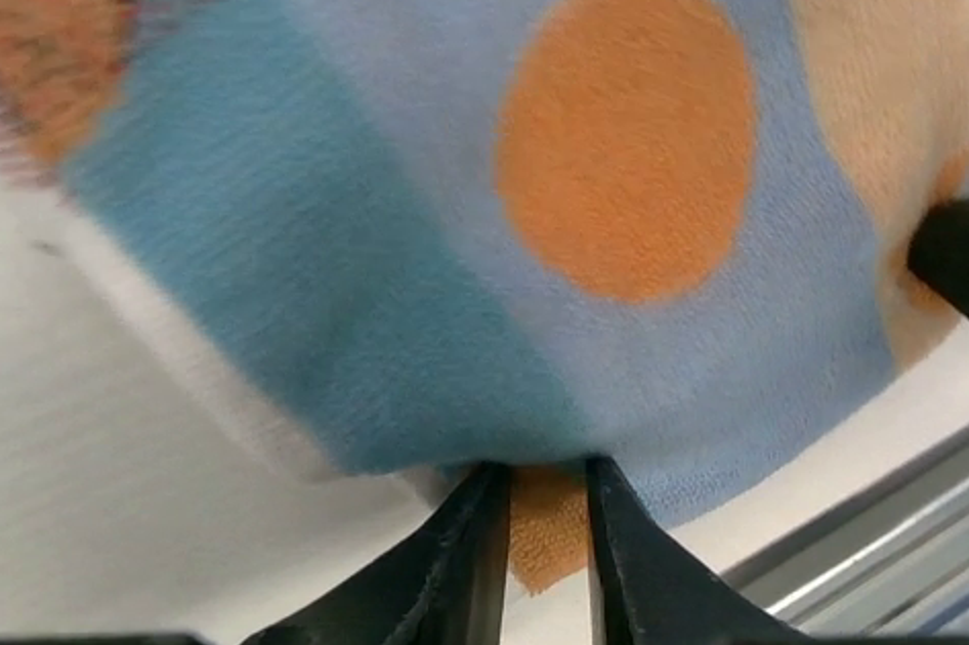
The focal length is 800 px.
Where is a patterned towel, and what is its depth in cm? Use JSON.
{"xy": [535, 154], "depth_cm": 11.4}
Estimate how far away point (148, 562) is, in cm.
13.2
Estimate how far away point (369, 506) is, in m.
0.147
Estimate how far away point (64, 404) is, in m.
0.114
